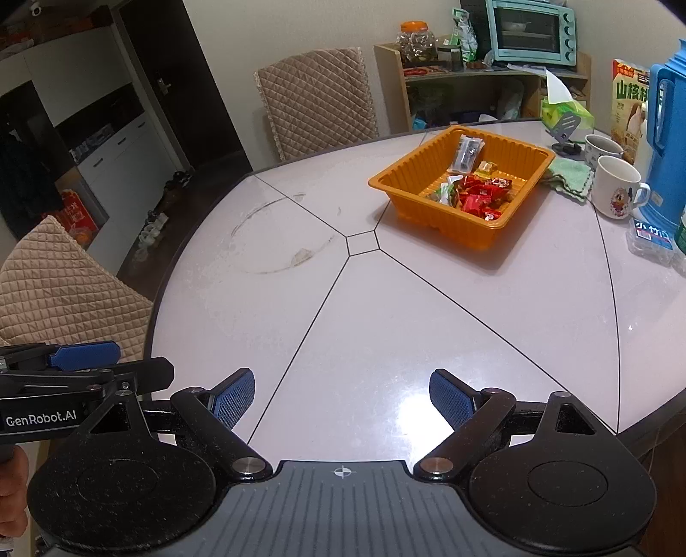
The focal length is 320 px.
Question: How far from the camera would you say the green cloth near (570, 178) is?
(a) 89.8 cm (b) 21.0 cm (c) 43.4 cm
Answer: c

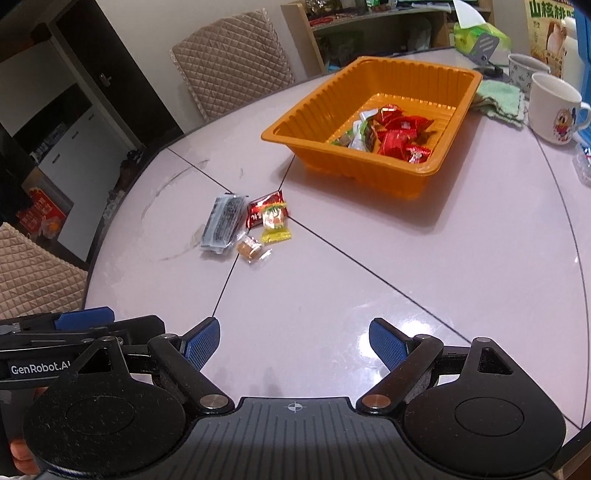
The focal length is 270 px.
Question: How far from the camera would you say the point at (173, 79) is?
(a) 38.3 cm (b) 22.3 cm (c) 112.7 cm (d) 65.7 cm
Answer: c

